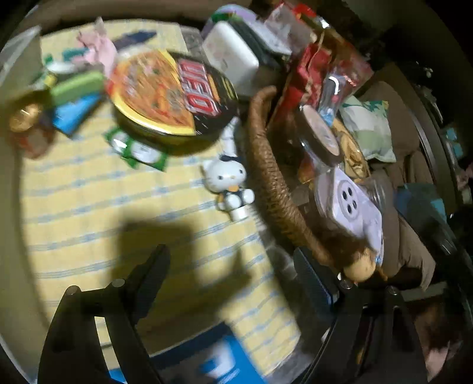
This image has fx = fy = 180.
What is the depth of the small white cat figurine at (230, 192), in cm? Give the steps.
Actual span ≈ 7.7 cm
Edges: (217, 157), (241, 219)
Apparent span = √((241 − 217)² + (219 − 157)²) = 66 px
Distance = focal length × actual span ÷ apparent span = 180 × 7.7 ÷ 66 = 21.0 cm
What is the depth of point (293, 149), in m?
0.23
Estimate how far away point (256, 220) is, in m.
0.23
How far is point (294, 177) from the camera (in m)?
0.25
